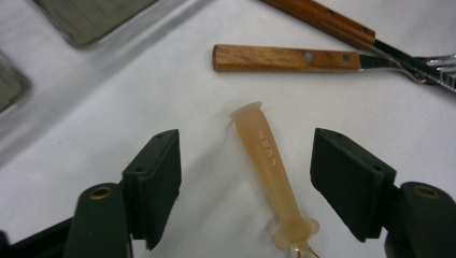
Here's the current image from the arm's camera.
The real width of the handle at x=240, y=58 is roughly 0.014 m.
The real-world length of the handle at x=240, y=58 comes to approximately 0.097 m.
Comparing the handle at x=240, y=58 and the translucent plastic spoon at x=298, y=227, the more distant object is the handle.
